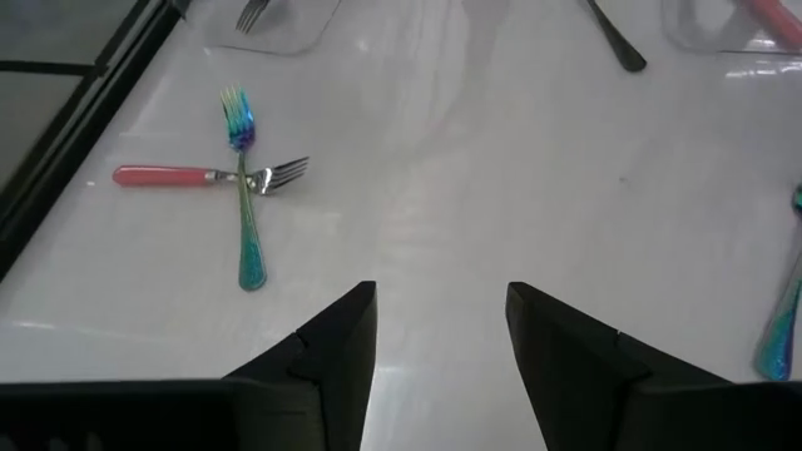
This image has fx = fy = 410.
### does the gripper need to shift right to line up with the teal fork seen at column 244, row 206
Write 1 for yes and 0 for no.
0

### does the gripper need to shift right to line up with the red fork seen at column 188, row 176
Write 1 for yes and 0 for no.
0

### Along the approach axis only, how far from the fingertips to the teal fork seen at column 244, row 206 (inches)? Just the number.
7.3

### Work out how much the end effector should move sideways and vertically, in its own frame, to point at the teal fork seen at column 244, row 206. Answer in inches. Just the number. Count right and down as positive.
[-5.0, 1.2]

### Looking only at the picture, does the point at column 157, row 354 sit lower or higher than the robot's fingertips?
lower

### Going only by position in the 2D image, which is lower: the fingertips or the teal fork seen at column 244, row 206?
the fingertips

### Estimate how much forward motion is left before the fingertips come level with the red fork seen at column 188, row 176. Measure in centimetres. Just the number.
19.2

